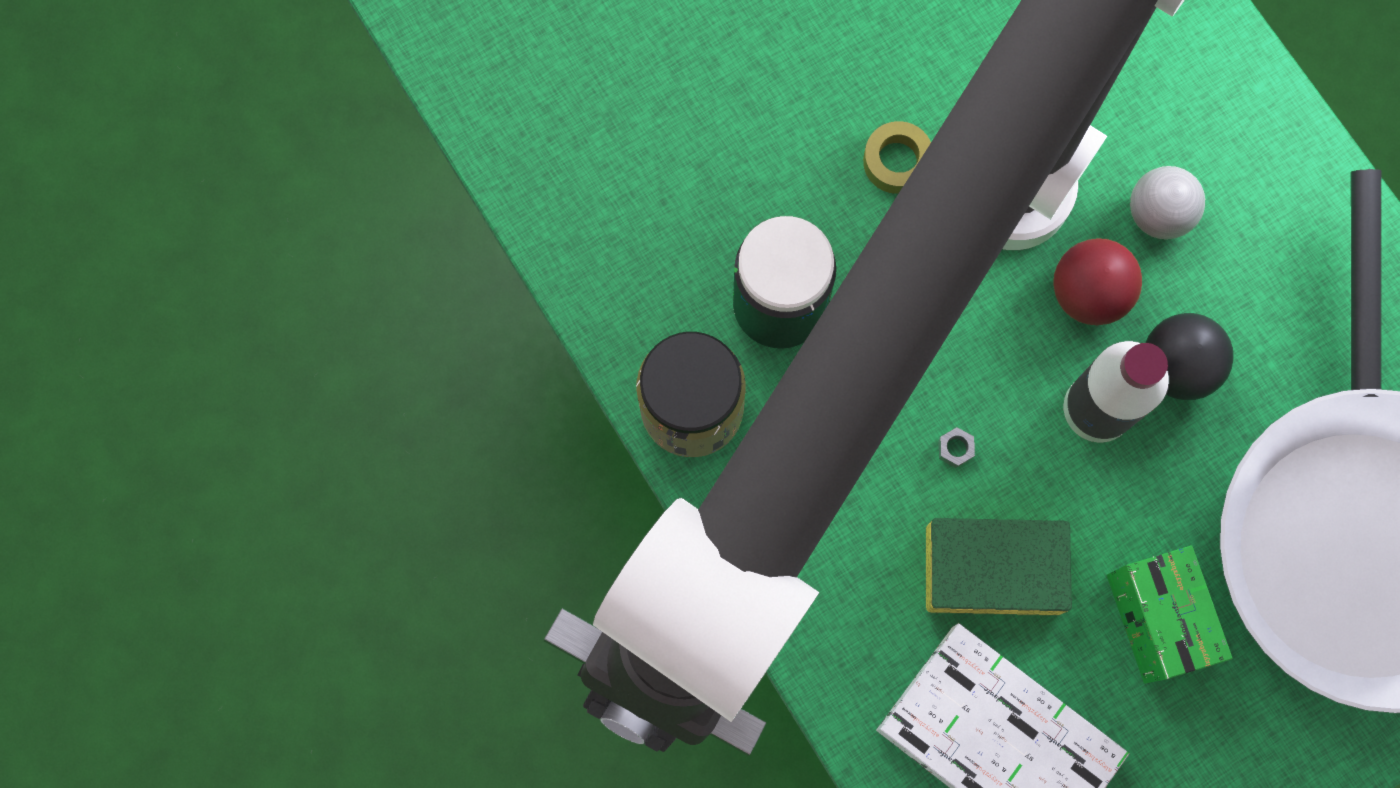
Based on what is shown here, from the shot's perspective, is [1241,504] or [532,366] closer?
[1241,504]

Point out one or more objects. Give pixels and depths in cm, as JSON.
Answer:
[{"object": "box", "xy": [1169, 615], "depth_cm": 126.4}, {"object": "cap", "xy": [626, 724], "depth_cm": 105.7}]

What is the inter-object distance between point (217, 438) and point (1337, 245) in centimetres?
142.1

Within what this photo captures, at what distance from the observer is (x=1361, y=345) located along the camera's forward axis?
1.32 meters

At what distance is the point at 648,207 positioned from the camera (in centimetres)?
140.1

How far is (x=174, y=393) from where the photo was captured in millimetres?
2257

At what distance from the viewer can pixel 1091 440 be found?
1356 mm

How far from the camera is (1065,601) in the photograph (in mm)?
1293

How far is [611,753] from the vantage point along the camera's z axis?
2.16 m

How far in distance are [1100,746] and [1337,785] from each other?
0.617ft

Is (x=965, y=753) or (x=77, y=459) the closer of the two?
(x=965, y=753)

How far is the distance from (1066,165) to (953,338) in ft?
0.59

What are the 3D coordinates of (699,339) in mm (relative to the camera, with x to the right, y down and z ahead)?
(0, -40, 1276)

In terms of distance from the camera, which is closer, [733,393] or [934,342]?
[934,342]

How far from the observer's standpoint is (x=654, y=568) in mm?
790

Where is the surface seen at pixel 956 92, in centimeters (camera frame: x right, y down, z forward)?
(20.7, -24.4, 141.9)

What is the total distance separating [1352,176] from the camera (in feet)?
4.38

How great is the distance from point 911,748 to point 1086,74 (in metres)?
0.61
